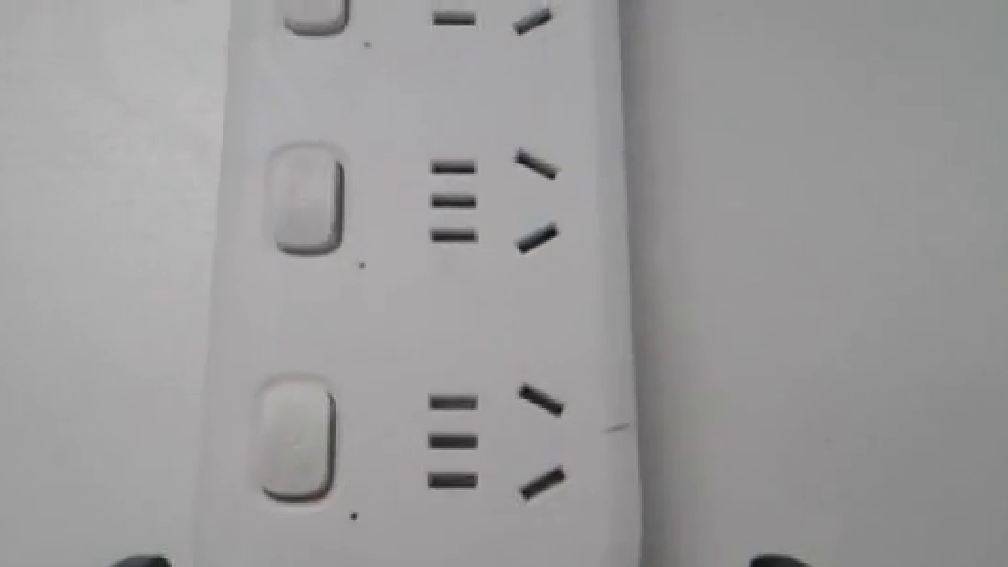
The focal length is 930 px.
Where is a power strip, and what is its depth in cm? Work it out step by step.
Location: (418, 482)
Edges: (214, 326), (629, 326)
Apparent span = 629 − 214 = 415 px
True span ≈ 7.0 cm
Depth = focal length × true span ÷ apparent span = 930 × 7.0 ÷ 415 = 15.7 cm
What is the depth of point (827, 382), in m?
0.186
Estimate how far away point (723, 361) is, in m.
0.187
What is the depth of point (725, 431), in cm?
18.3
